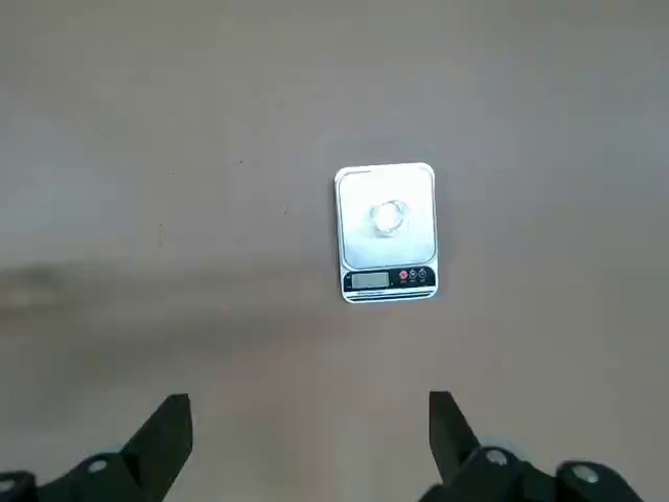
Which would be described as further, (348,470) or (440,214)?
(348,470)

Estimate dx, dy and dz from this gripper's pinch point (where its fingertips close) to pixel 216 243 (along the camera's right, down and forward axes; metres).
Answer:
(-0.173, -0.069, 0.462)

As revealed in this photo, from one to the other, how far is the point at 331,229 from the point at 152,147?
0.963ft

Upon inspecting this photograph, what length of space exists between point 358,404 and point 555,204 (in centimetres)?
44.4

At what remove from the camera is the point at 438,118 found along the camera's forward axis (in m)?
0.606

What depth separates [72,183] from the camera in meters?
0.600

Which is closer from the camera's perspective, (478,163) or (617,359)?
(478,163)

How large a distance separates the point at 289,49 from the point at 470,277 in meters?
0.440

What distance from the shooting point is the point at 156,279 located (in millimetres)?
622

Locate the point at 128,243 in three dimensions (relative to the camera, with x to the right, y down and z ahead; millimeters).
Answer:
(-316, -15, 613)

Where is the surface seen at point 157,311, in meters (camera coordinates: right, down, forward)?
(-0.278, 0.091, 0.627)

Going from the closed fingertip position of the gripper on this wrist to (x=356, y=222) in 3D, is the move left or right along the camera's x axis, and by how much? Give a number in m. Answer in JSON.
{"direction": "right", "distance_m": 0.039}

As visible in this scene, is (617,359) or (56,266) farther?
(617,359)

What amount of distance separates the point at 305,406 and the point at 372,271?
0.247 meters

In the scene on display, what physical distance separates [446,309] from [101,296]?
0.538m

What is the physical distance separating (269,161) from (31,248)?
38.5cm

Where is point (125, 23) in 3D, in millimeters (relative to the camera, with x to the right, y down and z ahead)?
(-301, -329, 576)

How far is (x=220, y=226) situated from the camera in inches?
24.22

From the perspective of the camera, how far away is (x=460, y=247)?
0.629m

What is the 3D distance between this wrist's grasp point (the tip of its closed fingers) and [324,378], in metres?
0.513

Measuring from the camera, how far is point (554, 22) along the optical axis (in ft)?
1.949

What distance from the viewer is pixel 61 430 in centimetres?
64.3

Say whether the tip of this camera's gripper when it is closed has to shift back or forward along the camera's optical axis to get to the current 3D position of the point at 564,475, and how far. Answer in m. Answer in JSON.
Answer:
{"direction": "back", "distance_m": 0.067}

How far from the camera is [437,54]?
0.595m

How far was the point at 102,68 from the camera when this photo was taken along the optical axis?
0.582m
